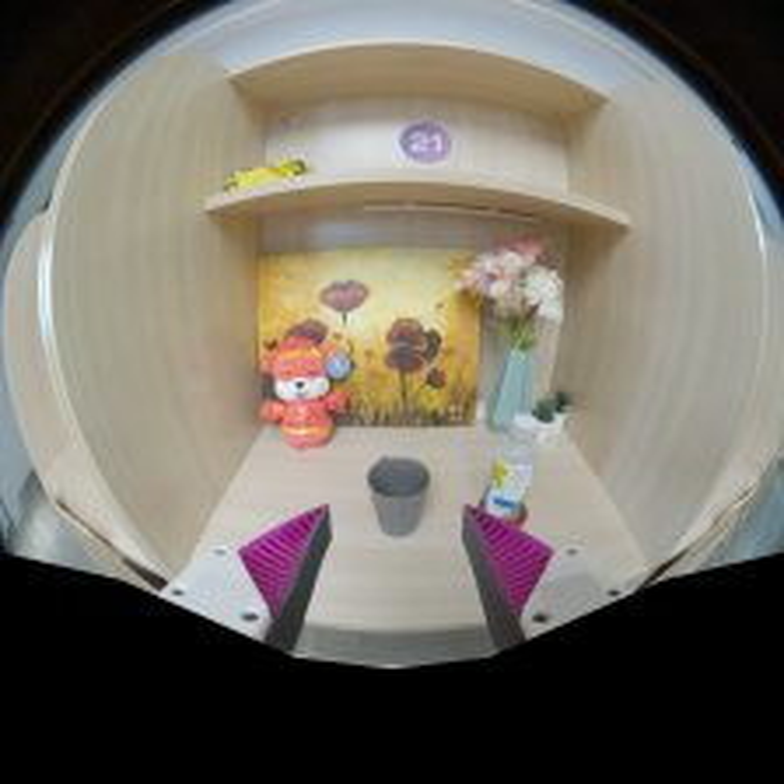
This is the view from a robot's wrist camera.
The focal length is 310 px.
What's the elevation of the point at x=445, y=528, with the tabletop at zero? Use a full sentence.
Measured up from the tabletop, the point at x=445, y=528 is at 0.0 centimeters.
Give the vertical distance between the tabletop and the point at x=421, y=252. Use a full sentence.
Measured up from the tabletop, the point at x=421, y=252 is at 38.9 centimeters.
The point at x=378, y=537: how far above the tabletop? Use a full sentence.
Measured up from the tabletop, the point at x=378, y=537 is at 0.0 centimeters.
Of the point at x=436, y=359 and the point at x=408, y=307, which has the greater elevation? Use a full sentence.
Of the point at x=436, y=359 and the point at x=408, y=307, the point at x=408, y=307 is higher.
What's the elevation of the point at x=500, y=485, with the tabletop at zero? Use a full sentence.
Relative to the tabletop, the height of the point at x=500, y=485 is 8.7 centimeters.
